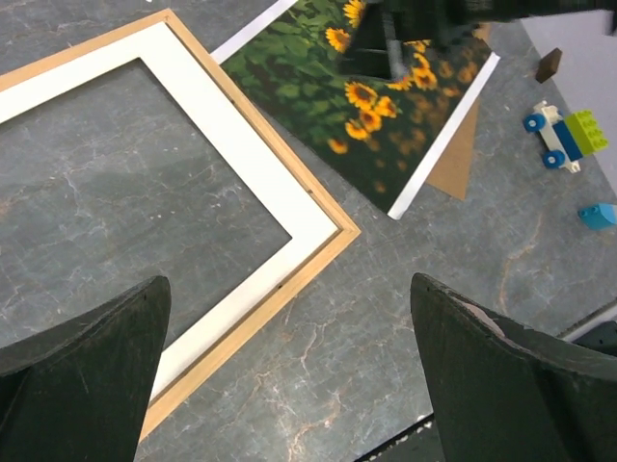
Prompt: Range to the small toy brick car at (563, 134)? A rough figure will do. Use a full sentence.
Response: The camera sees the small toy brick car at (563, 134) at a depth of 0.63 metres.

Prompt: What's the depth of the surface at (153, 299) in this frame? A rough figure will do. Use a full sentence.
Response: Seen from the camera, the surface at (153, 299) lies at a depth of 0.13 metres.

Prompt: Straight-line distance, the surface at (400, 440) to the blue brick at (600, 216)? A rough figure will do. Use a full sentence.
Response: The direct distance between the surface at (400, 440) and the blue brick at (600, 216) works out to 0.46 metres.

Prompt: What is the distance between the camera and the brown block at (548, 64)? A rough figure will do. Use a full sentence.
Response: The brown block at (548, 64) sits 0.71 metres from the camera.

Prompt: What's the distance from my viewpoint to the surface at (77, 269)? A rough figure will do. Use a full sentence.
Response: The camera's distance to the surface at (77, 269) comes out to 0.36 metres.

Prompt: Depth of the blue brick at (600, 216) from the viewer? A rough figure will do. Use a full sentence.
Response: The blue brick at (600, 216) appears at a camera distance of 0.63 metres.

